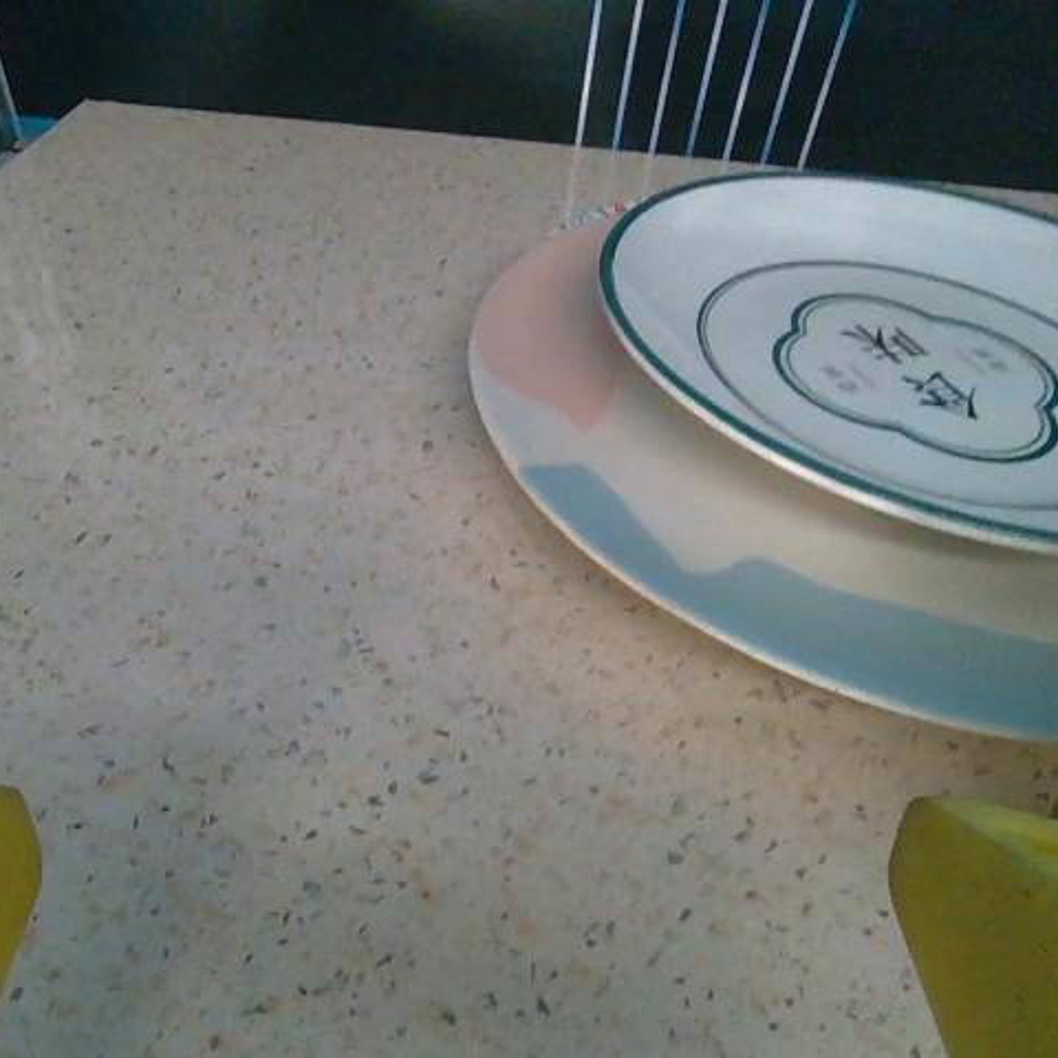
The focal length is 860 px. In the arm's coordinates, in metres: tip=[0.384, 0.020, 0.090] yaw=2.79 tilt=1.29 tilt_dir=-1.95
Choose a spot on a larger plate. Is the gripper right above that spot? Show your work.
Larger plate: pixel (735, 585)
Spot straight below the gripper: (429, 1057)
Error right in the image ≈ 0.067 m
Error up in the image ≈ 0.091 m
Image right, in the arm's axes = (cos(yaw), sin(yaw)) = (cos(2.79), sin(2.79)) = (-0.939, 0.344)
Image up, in the arm's axes = (-sin(yaw), cos(yaw)) = (-0.344, -0.939)
Move = error right × image right + error up × image up = 0.067 × (-0.939, 0.344) + 0.091 × (-0.344, -0.939) = (-0.094, -0.062) m
Goal = tip + move = (0.384, 0.020) + (-0.094, -0.062) = (0.290, -0.042) m
Distance to move = √((-0.094)² + (-0.062)²) = 0.113 m
Lined up (within 0.02 m)? 0.113 ≥ 0.02, so no
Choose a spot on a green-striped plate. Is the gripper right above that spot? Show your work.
Green-striped plate: pixel (887, 362)
Spot straight below the gripper: (429, 1057)
Error right in the image ≈ 0.134 m
Error up in the image ≈ 0.181 m
Image right, in the arm's axes = (cos(yaw), sin(yaw)) = (cos(2.79), sin(2.79)) = (-0.939, 0.344)
Image up, in the arm's axes = (-sin(yaw), cos(yaw)) = (-0.344, -0.939)
Move = error right × image right + error up × image up = 0.134 × (-0.939, 0.344) + 0.181 × (-0.344, -0.939) = (-0.188, -0.124) m
Goal = tip + move = (0.384, 0.020) + (-0.188, -0.124) = (0.196, -0.104) m
Distance to move = √((-0.188)² + (-0.124)²) = 0.225 m
Lined up (within 0.02 m)? 0.225 ≥ 0.02, so no
